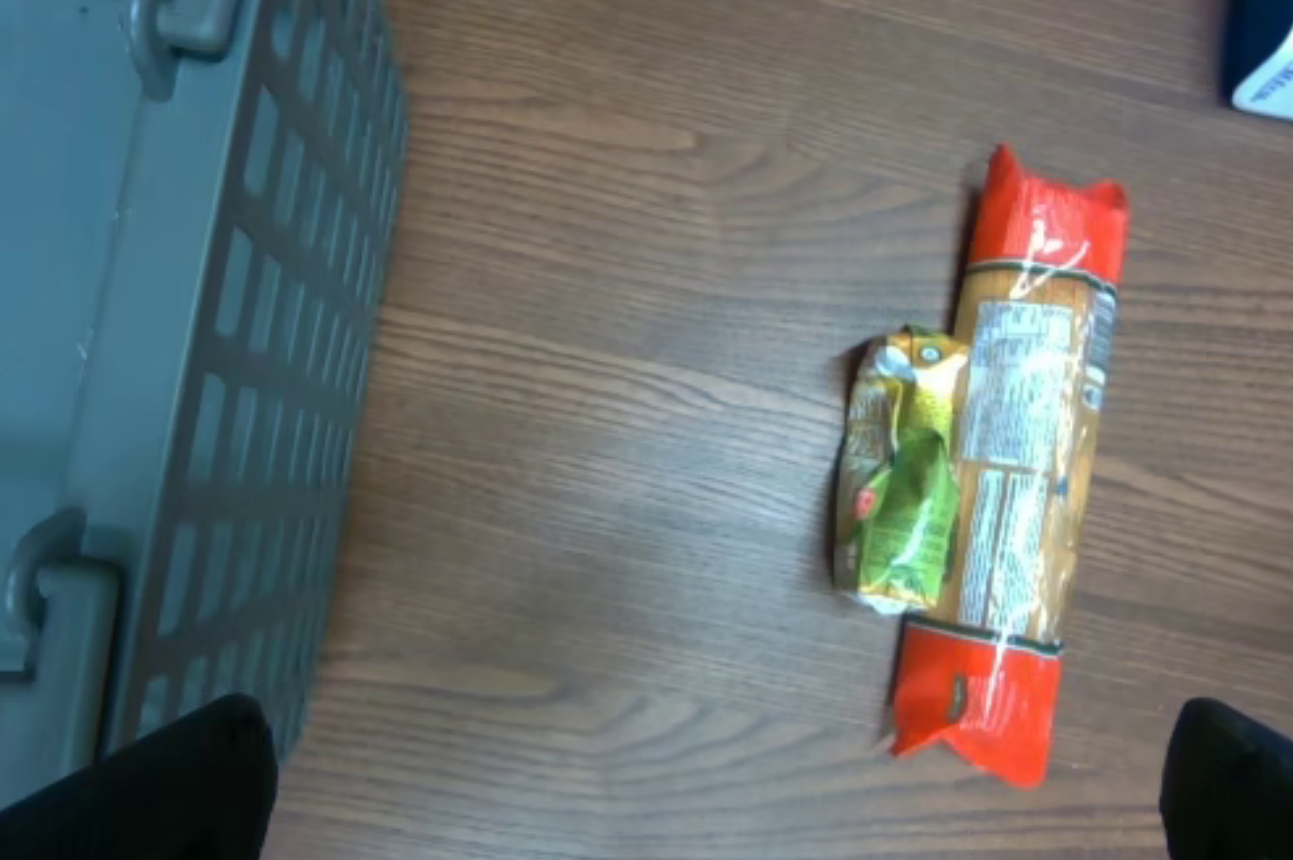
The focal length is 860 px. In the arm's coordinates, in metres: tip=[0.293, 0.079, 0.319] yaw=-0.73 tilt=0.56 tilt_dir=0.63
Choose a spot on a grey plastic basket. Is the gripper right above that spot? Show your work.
Grey plastic basket: pixel (135, 169)
Spot straight below the gripper: (620, 573)
Error right in the picture ≈ -0.107 m
Error up in the picture ≈ 0.096 m
Picture right, in the arm's axes = (cos(yaw), sin(yaw)) = (cos(-0.73), sin(-0.73)) = (0.745, -0.667)
Picture up, in the arm's axes = (-sin(yaw), cos(yaw)) = (0.667, 0.745)
Move = error right · picture right + error up · picture up = -0.107 · (0.745, -0.667) + 0.096 · (0.667, 0.745) = (-0.016, 0.143) m
Target = tip + move = (0.293, 0.079) + (-0.016, 0.143) = (0.277, 0.222) m
Distance to move = √((-0.016)² + 0.143²) = 0.144 m
Lined up (within 0.02 m)? 0.144 ≥ 0.02, so no
